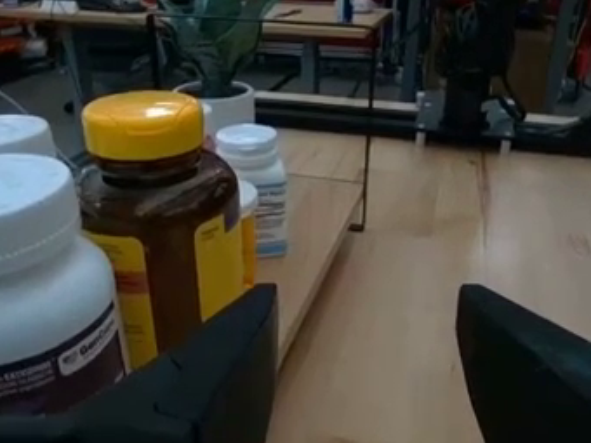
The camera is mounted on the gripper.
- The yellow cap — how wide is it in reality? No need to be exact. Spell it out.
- Four centimetres.
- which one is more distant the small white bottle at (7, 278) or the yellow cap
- The yellow cap.
